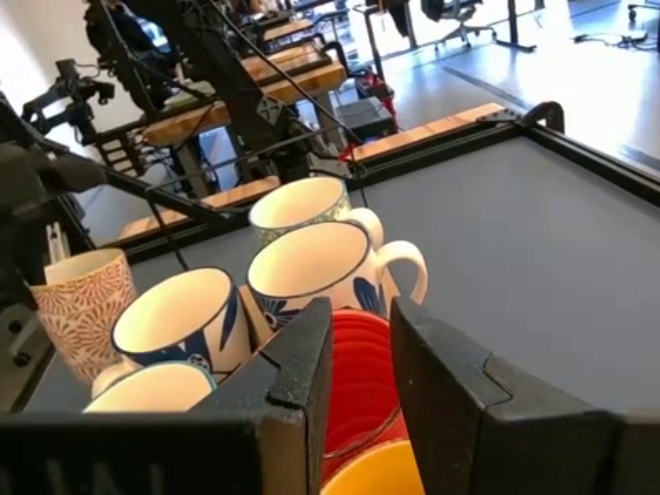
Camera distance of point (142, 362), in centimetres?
25.8 centimetres.
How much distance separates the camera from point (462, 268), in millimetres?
478 millimetres.
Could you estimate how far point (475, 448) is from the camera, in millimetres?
62 millimetres.
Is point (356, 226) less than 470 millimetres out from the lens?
Yep.
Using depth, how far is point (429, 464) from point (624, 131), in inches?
111.7 inches.
